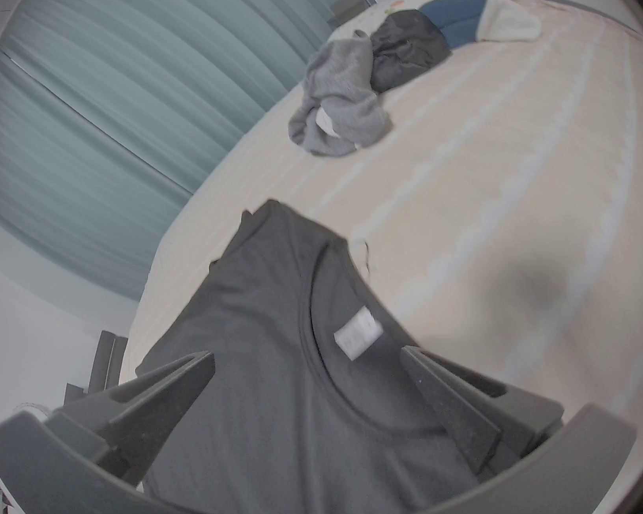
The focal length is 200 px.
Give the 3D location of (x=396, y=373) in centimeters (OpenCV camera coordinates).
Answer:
(4.8, 7.3, 11.6)

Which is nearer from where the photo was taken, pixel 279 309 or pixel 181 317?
pixel 279 309

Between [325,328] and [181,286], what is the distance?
17.01 inches

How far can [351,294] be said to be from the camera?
0.16 meters

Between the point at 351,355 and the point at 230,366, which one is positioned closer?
the point at 351,355

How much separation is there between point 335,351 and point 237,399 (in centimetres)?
12.7

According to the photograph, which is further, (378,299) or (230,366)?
(230,366)

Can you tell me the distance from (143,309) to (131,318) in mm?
1987

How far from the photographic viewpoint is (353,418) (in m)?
0.12

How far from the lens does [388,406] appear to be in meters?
0.11

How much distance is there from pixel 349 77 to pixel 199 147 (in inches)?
52.07

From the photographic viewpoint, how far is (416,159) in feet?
0.61

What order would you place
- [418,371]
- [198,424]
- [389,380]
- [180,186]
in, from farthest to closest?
[180,186]
[198,424]
[389,380]
[418,371]

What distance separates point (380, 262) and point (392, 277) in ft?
0.06

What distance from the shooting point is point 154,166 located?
1060mm

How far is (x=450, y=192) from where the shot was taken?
0.15m

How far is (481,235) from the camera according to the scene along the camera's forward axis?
0.409 ft

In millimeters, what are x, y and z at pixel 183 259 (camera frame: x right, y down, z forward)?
(-407, 9, 524)

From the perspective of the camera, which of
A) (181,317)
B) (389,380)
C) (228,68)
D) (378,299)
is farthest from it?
(228,68)

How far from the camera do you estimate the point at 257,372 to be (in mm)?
178

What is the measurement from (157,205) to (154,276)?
2.763ft

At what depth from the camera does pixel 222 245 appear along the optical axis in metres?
0.37

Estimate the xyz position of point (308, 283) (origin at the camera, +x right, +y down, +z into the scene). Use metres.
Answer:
(-0.011, 0.024, 0.187)
